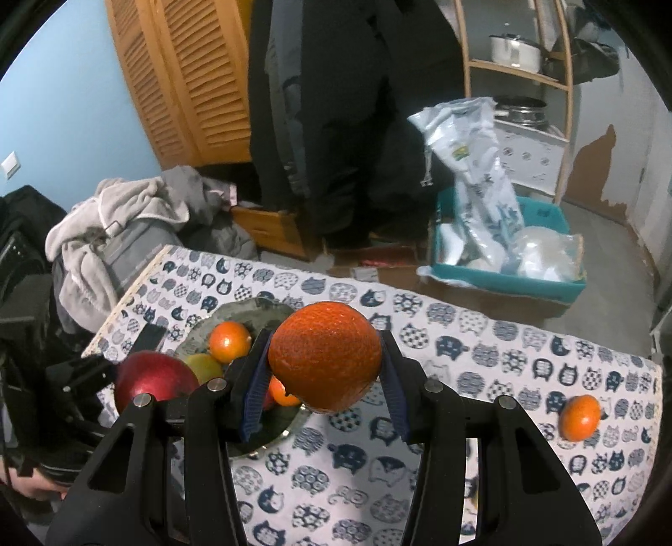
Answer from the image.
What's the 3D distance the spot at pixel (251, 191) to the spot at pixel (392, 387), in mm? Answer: 1049 mm.
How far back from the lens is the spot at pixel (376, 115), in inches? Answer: 17.3 in.
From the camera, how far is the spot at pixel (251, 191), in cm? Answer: 100.9 cm.
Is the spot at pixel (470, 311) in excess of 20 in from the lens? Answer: No.
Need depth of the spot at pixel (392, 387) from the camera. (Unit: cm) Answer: 8.5 cm.
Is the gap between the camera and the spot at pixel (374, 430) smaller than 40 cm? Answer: Yes.
